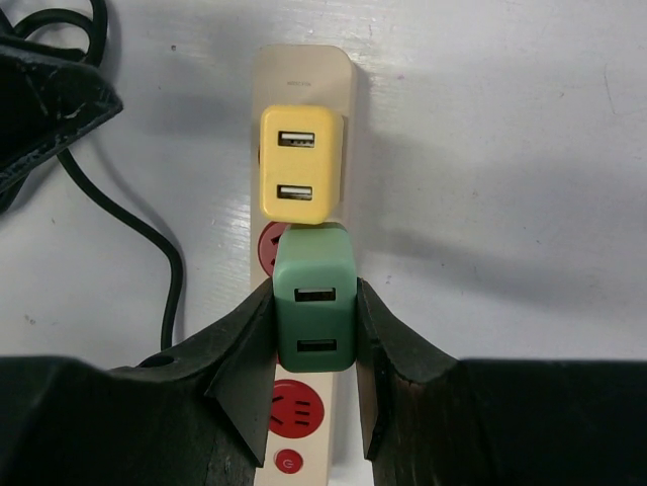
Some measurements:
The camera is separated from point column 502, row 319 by 8.2 inches.
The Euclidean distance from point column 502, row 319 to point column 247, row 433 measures 7.3 inches.
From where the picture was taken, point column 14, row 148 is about 4.0 inches away.
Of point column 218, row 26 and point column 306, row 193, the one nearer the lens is point column 306, row 193.
